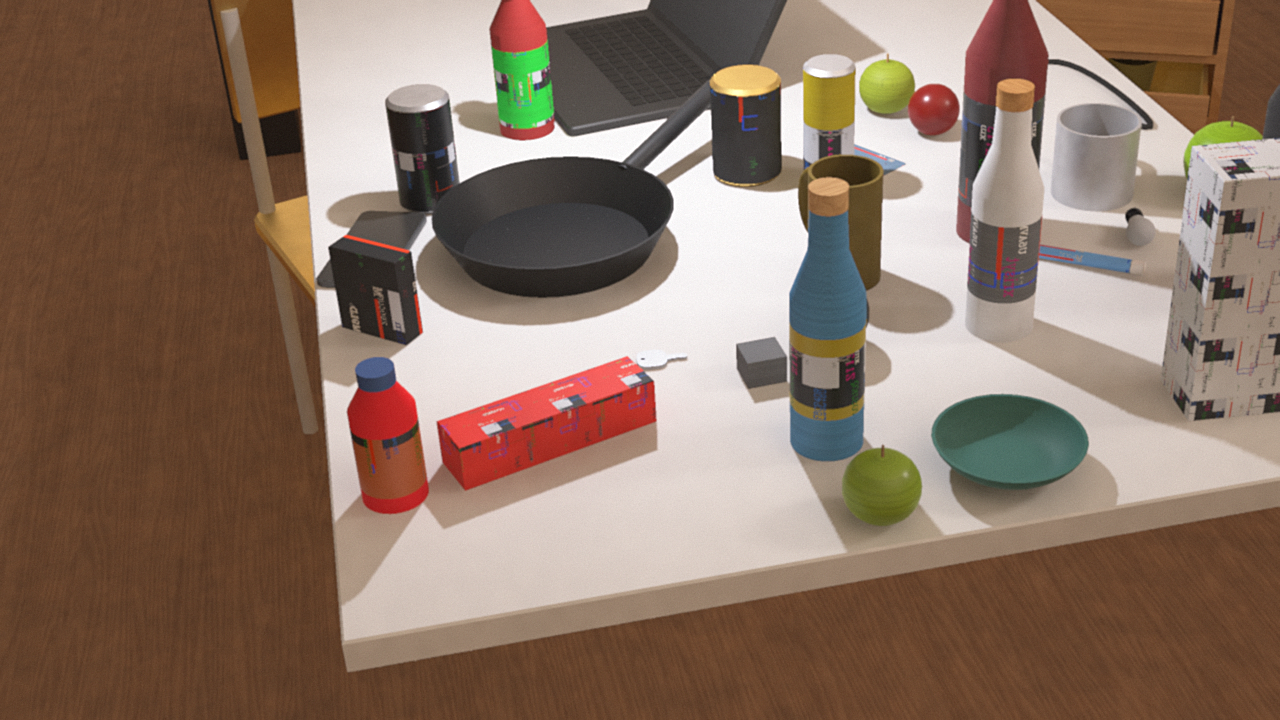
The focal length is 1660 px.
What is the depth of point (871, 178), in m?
1.548
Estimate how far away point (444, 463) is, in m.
1.357
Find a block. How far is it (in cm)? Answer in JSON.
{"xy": [761, 362], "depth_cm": 141.9}
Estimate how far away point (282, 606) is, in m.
2.674
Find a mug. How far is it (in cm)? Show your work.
Position in the image: (1095, 159)
Edges: (1054, 153), (1136, 160)
Size in pixels = √((1136 − 1054)² + (160 − 153)²) = 82 px
Real size ≈ 7.9 cm
Depth = focal length × real size / size in pixels = 1660 × 7.9 / 82 = 159.9 cm
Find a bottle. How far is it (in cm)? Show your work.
Position in the image: (1006, 224)
Edges: (996, 341), (1017, 79)
Size in pixels = √((1017 − 996)² + (341 − 79)²) = 263 px
Real size ≈ 23.6 cm
Depth = focal length × real size / size in pixels = 1660 × 23.6 / 263 = 149.0 cm
